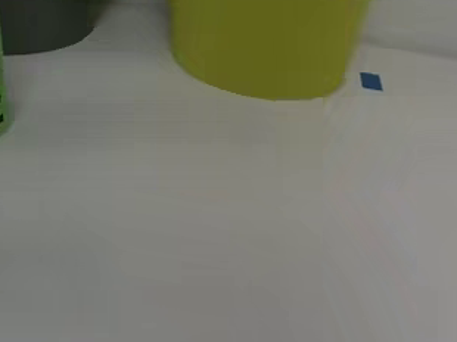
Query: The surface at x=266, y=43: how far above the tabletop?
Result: ~4.5 cm
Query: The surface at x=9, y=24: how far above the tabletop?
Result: ~2.6 cm
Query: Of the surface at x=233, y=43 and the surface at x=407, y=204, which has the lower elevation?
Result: the surface at x=407, y=204
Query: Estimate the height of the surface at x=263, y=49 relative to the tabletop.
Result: ~4.0 cm
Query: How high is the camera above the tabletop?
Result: ~19.5 cm
